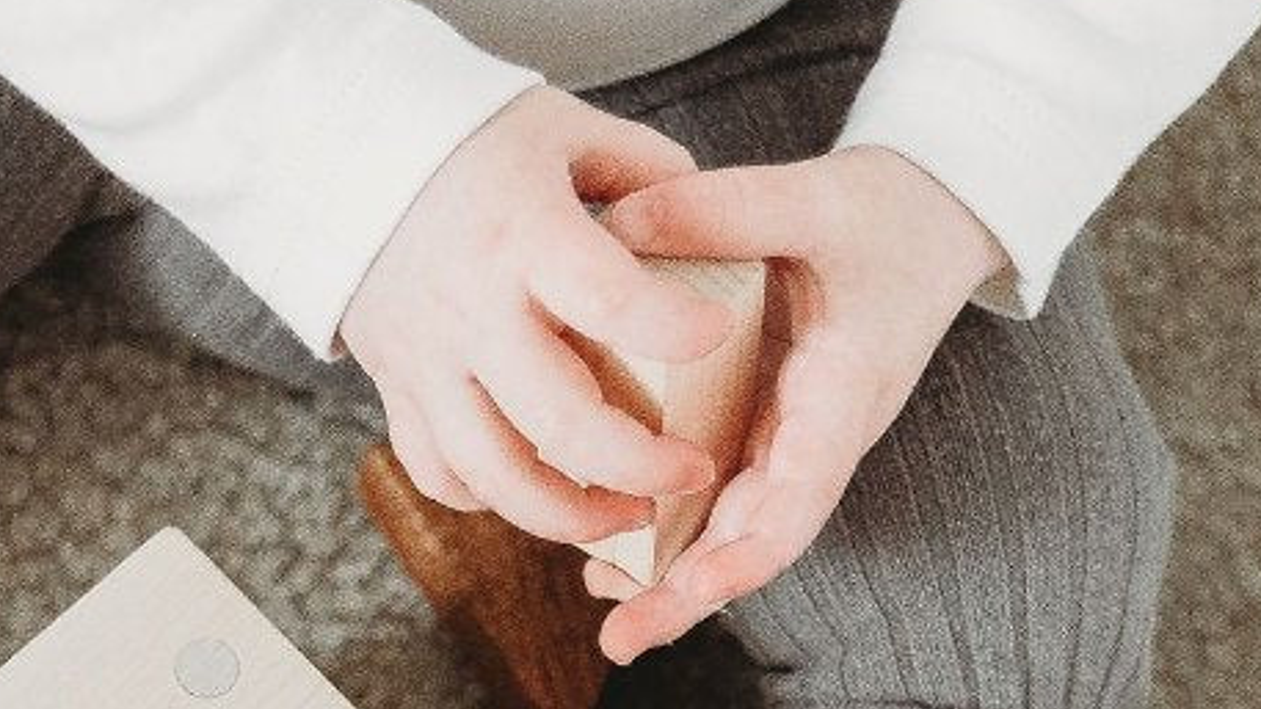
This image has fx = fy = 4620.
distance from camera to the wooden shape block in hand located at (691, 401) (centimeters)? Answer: It's roughly 71.7 cm from the lens.
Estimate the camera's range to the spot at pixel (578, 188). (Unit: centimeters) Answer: The spot at pixel (578, 188) sits about 74.5 cm away.
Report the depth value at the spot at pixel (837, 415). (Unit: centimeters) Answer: Close to 73.5 cm.
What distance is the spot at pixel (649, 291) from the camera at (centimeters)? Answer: It's roughly 70.6 cm from the lens.
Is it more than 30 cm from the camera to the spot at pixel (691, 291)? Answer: yes
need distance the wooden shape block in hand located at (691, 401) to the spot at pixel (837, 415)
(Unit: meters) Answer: Around 0.031 m.
